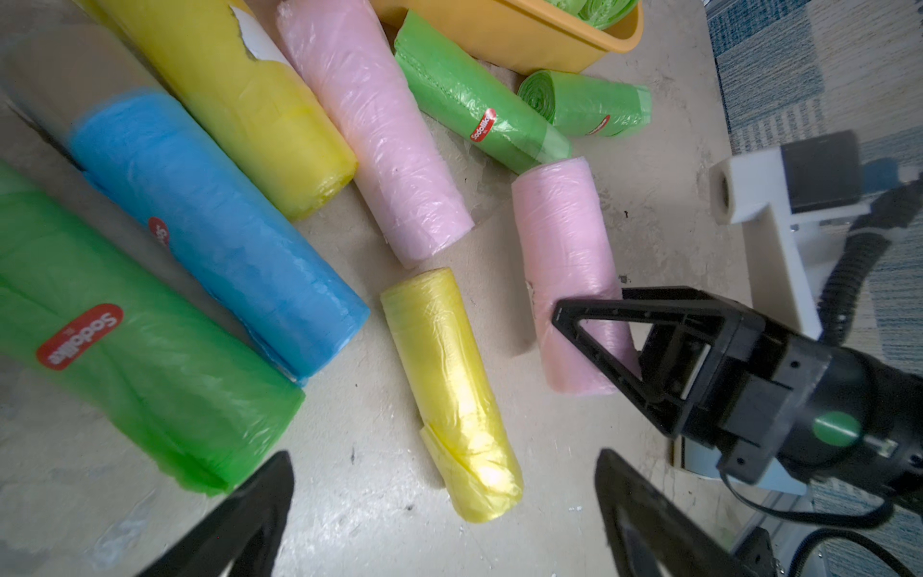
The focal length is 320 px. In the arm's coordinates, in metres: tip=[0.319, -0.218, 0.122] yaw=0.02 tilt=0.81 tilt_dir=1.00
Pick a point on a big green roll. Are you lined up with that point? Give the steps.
Big green roll: at (94, 323)
Going straight down, the gripper lands at: (354, 406)
Offset right in the image ≈ -0.098 m
Offset up in the image ≈ 0.039 m
Image right, in the arm's axes = (cos(yaw), sin(yaw)) = (cos(0.02), sin(0.02)) = (1.000, 0.020)
Image up, in the arm's axes = (-sin(yaw), cos(yaw)) = (-0.020, 1.000)
Move = offset right · image right + offset up · image up = -0.098 · (1.000, 0.020) + 0.039 · (-0.020, 1.000) = (-0.099, 0.037) m
Goal = tip + move = (0.319, -0.218) + (-0.099, 0.037) = (0.220, -0.181) m
Distance to move = √((-0.099)² + 0.037²) = 0.106 m
Lined up (within 0.02 m)? 0.106 ≥ 0.02, so no
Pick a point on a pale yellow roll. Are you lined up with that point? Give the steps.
Pale yellow roll: at (463, 433)
Going straight down, the gripper lands at: (354, 406)
Offset right in the image ≈ 0.048 m
Offset up in the image ≈ -0.012 m
Image right, in the arm's axes = (cos(yaw), sin(yaw)) = (cos(0.02), sin(0.02)) = (1.000, 0.020)
Image up, in the arm's axes = (-sin(yaw), cos(yaw)) = (-0.020, 1.000)
Move = offset right · image right + offset up · image up = 0.048 · (1.000, 0.020) + (-0.012) · (-0.020, 1.000) = (0.048, -0.011) m
Goal = tip + move = (0.319, -0.218) + (0.048, -0.011) = (0.367, -0.229) m
Distance to move = √(0.048² + (-0.011)²) = 0.049 m
Lined up (within 0.02 m)? 0.049 ≥ 0.02, so no
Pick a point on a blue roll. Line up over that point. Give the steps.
Blue roll: at (149, 157)
Going straight down, the gripper lands at: (354, 406)
Offset right in the image ≈ -0.090 m
Offset up in the image ≈ 0.096 m
Image right, in the arm's axes = (cos(yaw), sin(yaw)) = (cos(0.02), sin(0.02)) = (1.000, 0.020)
Image up, in the arm's axes = (-sin(yaw), cos(yaw)) = (-0.020, 1.000)
Move = offset right · image right + offset up · image up = -0.090 · (1.000, 0.020) + 0.096 · (-0.020, 1.000) = (-0.092, 0.094) m
Goal = tip + move = (0.319, -0.218) + (-0.092, 0.094) = (0.227, -0.124) m
Distance to move = √((-0.092)² + 0.094²) = 0.132 m
Lined up already (within 0.02 m)? 0.132 ≥ 0.02, so no
